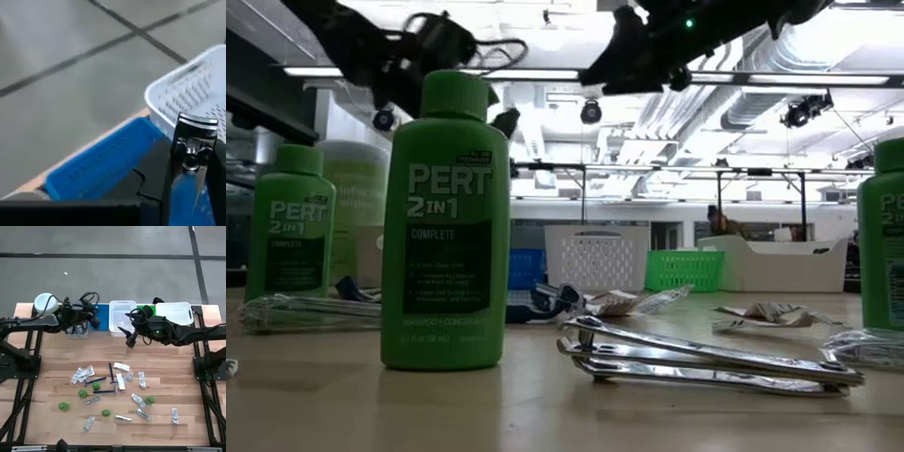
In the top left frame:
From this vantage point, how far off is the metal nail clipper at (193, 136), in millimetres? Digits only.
82
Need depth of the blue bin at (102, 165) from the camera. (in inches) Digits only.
10.2
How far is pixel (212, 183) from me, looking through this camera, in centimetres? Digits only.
7.9
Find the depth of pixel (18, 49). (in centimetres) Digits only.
203.4
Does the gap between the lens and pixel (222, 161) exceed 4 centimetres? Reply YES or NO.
YES.
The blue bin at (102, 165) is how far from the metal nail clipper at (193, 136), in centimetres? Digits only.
18.7
